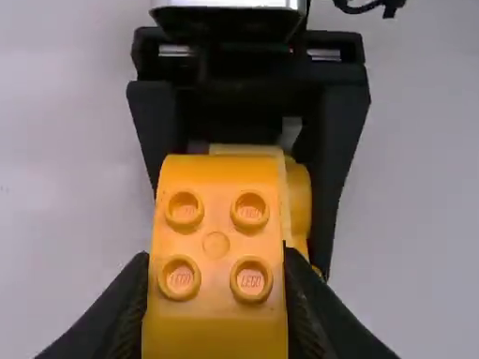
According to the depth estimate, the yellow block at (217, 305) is 3 inches from the camera.
